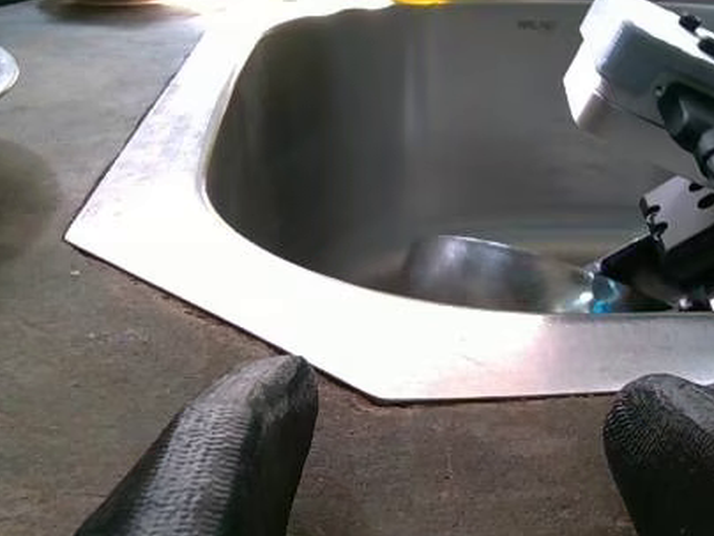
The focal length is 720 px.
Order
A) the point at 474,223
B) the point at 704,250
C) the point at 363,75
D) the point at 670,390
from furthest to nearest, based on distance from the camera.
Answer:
the point at 474,223 > the point at 363,75 > the point at 704,250 > the point at 670,390

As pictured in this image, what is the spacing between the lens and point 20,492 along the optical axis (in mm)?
102

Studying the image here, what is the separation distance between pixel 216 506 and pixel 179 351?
6.8 cm

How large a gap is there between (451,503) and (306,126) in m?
0.404

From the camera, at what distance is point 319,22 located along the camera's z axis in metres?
0.485

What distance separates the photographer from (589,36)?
0.167 meters

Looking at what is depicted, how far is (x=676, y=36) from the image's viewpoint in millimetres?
153

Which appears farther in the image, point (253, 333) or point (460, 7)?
point (460, 7)

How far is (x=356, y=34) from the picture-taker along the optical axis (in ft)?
1.665

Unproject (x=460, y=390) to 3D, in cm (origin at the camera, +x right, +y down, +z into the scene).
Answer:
(1.8, 2.1, 12.0)

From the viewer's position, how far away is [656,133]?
0.522ft

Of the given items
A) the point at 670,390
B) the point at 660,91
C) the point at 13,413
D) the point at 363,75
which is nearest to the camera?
the point at 670,390

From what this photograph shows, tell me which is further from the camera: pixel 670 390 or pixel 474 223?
pixel 474 223

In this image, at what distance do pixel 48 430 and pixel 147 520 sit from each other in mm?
58

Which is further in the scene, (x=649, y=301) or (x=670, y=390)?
(x=649, y=301)

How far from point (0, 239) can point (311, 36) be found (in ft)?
1.108

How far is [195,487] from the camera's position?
70mm

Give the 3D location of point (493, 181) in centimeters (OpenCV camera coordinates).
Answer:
(11.1, -7.0, 57.6)

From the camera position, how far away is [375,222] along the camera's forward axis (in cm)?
54.9

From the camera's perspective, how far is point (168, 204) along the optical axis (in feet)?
0.652

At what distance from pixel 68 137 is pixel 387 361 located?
17.5 centimetres

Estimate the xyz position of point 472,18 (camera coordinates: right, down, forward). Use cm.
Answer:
(8.6, -18.3, 53.5)

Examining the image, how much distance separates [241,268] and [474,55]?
1.401ft
